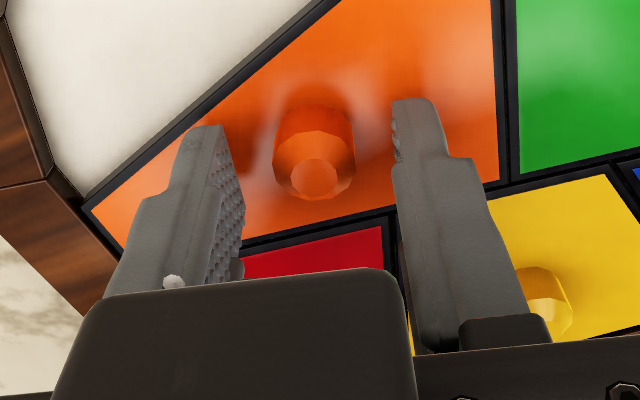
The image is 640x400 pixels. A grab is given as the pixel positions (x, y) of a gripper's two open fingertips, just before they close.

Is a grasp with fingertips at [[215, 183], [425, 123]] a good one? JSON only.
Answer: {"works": true}

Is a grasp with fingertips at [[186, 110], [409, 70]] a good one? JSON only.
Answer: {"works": false, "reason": "slips"}

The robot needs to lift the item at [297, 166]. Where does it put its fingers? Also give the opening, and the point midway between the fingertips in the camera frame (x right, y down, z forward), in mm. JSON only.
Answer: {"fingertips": [[230, 144], [397, 148]], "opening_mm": 45, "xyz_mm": [-2, -14, 160]}

